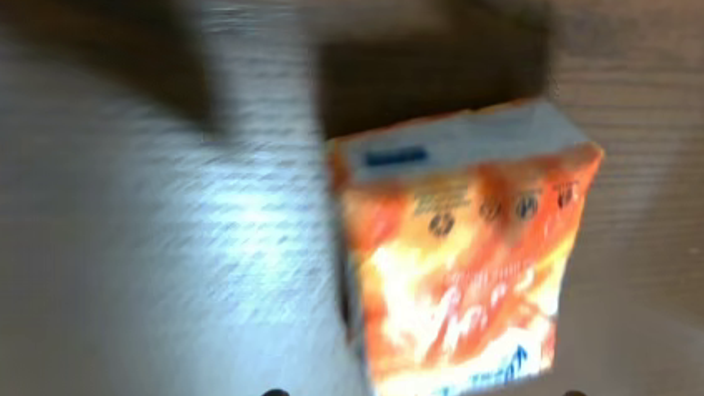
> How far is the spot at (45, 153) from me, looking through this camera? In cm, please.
10.6 centimeters
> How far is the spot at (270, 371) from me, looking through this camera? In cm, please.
15.6 centimeters
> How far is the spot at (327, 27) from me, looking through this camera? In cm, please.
10.5 centimeters
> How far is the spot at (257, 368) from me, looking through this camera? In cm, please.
15.4 centimeters
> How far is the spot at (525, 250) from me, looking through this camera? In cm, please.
10.5 centimeters
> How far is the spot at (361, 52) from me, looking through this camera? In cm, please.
10.9 centimeters
